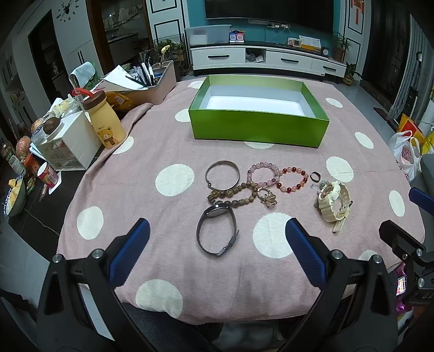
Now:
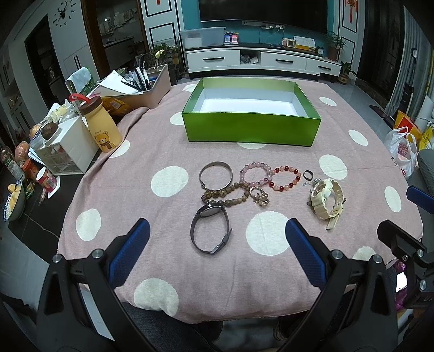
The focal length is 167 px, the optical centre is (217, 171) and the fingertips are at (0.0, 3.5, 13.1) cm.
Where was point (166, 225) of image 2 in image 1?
[171, 225]
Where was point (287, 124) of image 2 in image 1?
[295, 124]
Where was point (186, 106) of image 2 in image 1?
[193, 103]
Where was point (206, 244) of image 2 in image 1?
[212, 245]
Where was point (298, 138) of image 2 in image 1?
[306, 139]
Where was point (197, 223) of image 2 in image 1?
[203, 224]
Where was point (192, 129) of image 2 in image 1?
[199, 126]
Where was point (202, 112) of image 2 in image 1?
[209, 109]
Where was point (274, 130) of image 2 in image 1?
[281, 130]
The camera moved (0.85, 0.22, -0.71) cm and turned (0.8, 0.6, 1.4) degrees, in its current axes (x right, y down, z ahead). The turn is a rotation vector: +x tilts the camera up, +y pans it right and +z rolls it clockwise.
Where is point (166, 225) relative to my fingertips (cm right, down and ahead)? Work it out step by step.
Same point in image 1: (171, 225)
Lens distortion: small
Without the rotation = (171, 225) rotated by (-0.8, -0.6, -1.4) degrees = (170, 229)
Shift in x = 170 - 166 = 4 px, too small to triangulate
Depth by eye ≈ 23.8 cm
Right of the camera ≈ -7.8 cm
Down from the camera ≈ 8.3 cm
From the fingertips = (right, down, depth) - fingertips = (-7.8, 8.3, 23.8) - (0.0, 3.5, 13.1) = (-7.8, 4.8, 10.7) cm
Between the fingers? no
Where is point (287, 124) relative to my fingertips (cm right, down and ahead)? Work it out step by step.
Same point in image 1: (295, 124)
Lens distortion: too large to triangulate
Depth by eye ≈ 28.8 cm
Right of the camera ≈ 13.5 cm
Down from the camera ≈ -9.0 cm
From the fingertips = (right, down, depth) - fingertips = (13.5, -9.0, 28.8) - (0.0, 3.5, 13.1) = (13.5, -12.5, 15.7) cm
Between the fingers? no
